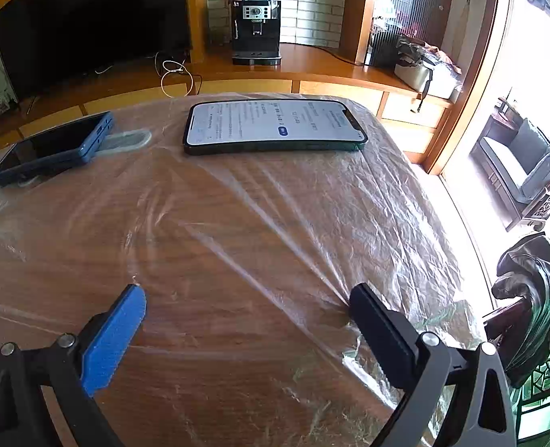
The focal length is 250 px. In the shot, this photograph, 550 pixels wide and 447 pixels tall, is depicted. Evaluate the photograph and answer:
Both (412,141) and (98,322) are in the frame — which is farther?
(412,141)

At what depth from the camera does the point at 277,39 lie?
2.914ft

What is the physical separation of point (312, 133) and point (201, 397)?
180 millimetres

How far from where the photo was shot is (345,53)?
116.1 centimetres

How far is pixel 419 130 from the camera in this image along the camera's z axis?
3.962 feet

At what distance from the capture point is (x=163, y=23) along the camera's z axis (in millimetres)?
779

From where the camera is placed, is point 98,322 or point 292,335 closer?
point 98,322

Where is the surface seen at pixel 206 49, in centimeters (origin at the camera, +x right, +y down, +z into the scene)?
(-33.3, -90.8, 101.8)

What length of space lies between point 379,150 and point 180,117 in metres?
0.172

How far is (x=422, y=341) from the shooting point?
0.067m

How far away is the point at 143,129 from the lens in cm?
17.9

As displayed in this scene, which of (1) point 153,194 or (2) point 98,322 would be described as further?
(1) point 153,194

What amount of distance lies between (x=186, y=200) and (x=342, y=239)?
0.093 m

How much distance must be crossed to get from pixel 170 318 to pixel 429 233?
0.160 meters

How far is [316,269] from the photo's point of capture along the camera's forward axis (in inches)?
4.84

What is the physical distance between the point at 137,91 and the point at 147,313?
112.3cm

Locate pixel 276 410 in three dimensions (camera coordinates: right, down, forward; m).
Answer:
(0.003, 0.079, 0.083)

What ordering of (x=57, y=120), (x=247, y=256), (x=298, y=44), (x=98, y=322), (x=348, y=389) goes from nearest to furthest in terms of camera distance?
(x=98, y=322) → (x=348, y=389) → (x=247, y=256) → (x=57, y=120) → (x=298, y=44)

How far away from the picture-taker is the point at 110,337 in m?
0.068

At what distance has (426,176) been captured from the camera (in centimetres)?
137.7

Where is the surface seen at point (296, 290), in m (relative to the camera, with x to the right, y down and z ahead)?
(0.010, 0.032, 0.115)

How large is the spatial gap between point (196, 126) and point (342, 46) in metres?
1.481

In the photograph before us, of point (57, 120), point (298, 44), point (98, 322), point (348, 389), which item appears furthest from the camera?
point (298, 44)
